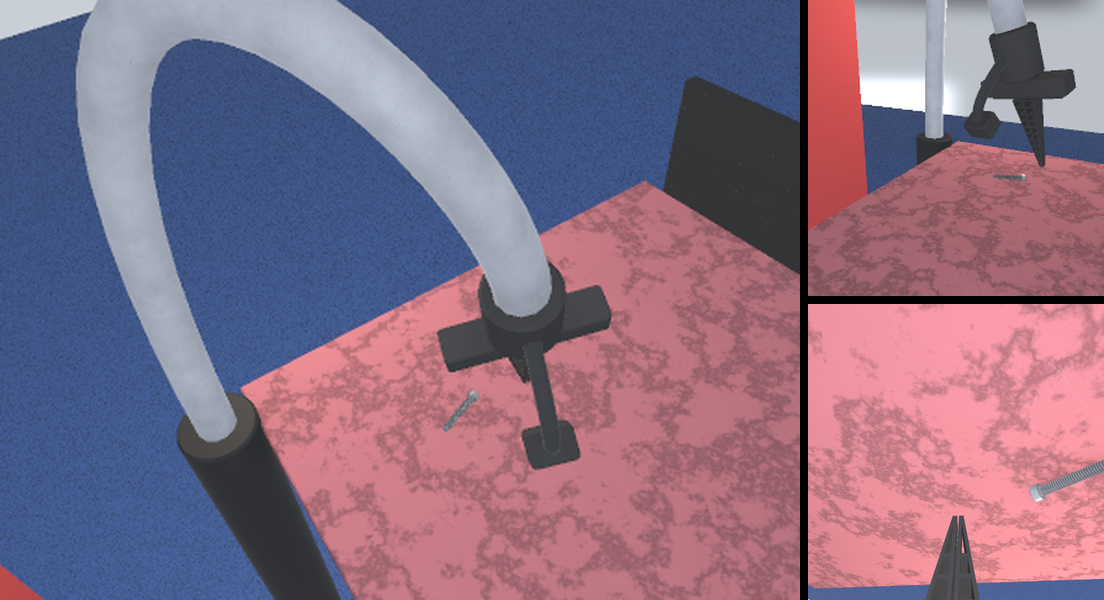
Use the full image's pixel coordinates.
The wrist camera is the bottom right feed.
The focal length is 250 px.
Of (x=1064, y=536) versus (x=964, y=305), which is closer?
(x=964, y=305)

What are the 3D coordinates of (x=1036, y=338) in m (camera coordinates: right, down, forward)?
(0.038, -0.053, 0.113)

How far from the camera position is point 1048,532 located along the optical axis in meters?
0.218

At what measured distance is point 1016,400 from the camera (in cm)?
13.6

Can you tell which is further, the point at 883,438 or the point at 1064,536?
the point at 1064,536

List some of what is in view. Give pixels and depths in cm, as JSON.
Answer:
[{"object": "bolt", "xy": [1069, 479], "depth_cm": 15.9}]

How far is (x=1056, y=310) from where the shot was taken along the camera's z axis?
10.4 centimetres

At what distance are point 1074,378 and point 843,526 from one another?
10.35 inches

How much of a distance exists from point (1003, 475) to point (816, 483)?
165mm

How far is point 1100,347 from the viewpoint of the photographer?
0.110m

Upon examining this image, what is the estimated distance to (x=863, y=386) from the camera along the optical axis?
14.8cm

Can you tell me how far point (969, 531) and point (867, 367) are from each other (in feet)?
0.559

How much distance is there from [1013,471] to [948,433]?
0.178 feet

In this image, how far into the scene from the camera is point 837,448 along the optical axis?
0.188 metres

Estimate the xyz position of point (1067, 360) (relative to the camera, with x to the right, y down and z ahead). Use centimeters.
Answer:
(5.5, -4.5, 11.7)

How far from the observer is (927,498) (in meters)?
0.213

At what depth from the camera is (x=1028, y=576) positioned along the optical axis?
0.288 meters
